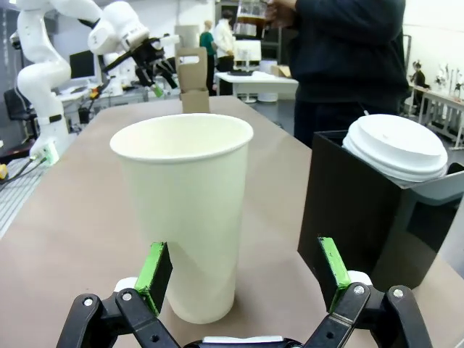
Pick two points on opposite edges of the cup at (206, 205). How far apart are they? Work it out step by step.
Real size ≈ 14.0 cm
Edges: (173, 115), (235, 281)
Size in pixels = √((235 − 173)² + (281 − 115)²) = 177 px
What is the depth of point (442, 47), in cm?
433.0
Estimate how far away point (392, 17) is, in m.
0.388
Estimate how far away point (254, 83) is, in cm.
180.8
